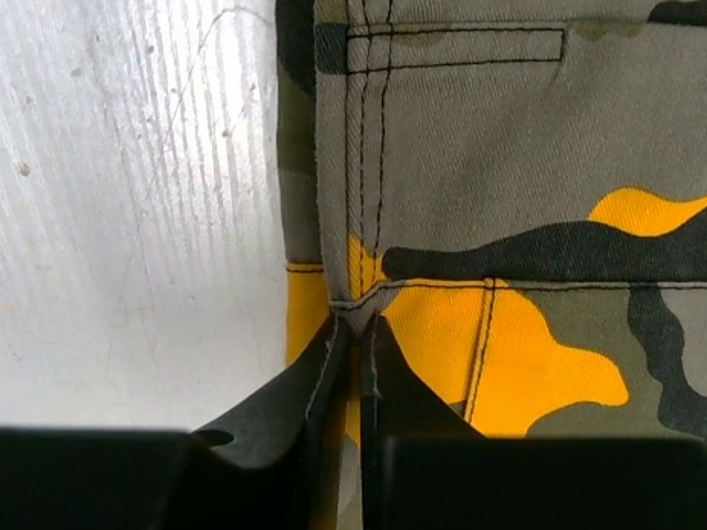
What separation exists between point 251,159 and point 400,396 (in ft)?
0.25

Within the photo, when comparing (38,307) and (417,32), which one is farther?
(38,307)

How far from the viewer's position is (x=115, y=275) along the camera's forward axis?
158mm

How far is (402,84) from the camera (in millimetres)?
132

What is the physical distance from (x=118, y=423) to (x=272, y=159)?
96mm

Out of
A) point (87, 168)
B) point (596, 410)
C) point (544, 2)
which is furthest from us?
point (596, 410)

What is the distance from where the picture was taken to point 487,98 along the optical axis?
0.438 feet

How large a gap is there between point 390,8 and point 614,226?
0.07 m

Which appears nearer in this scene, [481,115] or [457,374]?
[481,115]

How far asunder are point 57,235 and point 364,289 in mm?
79

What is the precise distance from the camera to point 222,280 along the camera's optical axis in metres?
0.16

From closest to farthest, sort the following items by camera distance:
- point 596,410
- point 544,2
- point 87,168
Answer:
point 544,2, point 87,168, point 596,410

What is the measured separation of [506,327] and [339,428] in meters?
0.07

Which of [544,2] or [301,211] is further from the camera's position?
[301,211]

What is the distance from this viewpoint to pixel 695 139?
13.7cm

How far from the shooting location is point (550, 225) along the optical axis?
144 mm

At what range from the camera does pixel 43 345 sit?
16.8cm

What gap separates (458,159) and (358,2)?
0.134 ft

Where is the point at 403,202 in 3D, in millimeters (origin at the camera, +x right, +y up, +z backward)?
(12, 15, -142)

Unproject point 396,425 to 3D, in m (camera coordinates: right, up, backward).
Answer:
(0.006, -0.022, -0.082)

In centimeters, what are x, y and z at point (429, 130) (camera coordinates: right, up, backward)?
(1.8, 3.1, -13.6)

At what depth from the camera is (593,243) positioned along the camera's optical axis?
5.78 inches

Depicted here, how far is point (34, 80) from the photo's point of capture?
138 millimetres
